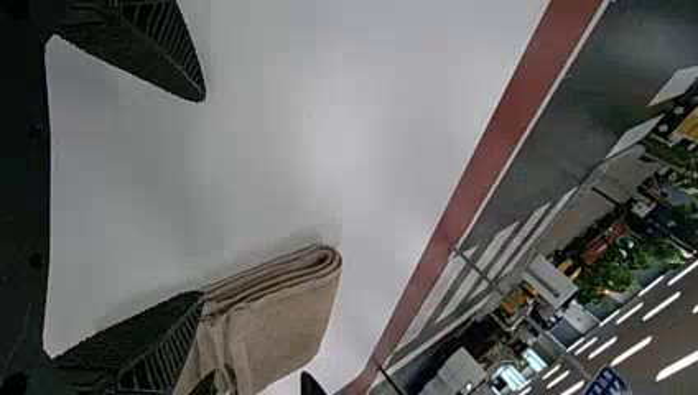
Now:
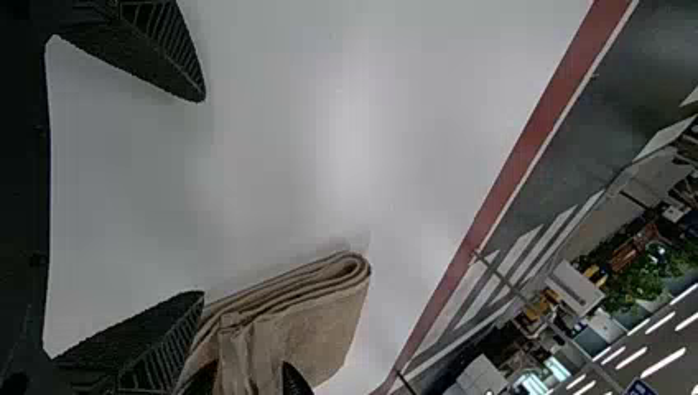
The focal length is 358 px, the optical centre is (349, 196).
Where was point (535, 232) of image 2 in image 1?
[512, 228]
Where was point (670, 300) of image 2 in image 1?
[639, 291]
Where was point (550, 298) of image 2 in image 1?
[527, 292]
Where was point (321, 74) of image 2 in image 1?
[292, 79]
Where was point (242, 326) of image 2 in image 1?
[219, 315]
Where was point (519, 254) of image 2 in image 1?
[497, 249]
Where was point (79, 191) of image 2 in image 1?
[67, 186]
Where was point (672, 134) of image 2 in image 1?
[640, 132]
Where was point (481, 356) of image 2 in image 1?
[461, 349]
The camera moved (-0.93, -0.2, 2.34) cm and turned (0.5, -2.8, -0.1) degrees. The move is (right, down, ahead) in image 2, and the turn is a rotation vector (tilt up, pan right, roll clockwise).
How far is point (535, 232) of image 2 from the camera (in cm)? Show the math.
In image 1: (512, 228)
Lens distortion: small
Corrected for the turn = (512, 228) rotated by (-0.5, 2.8, 0.1) degrees = (534, 232)
Shift in x = 534 - 535 = -1 px, too small to triangulate
Estimated depth ≈ 464.3 cm
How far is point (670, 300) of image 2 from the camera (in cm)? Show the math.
In image 1: (639, 291)
Lens distortion: small
Corrected for the turn = (639, 291) rotated by (-0.5, 2.8, 0.1) degrees = (670, 299)
Shift in y = 299 - 300 = -1 px, too small to triangulate
Estimated depth ≈ 873.3 cm
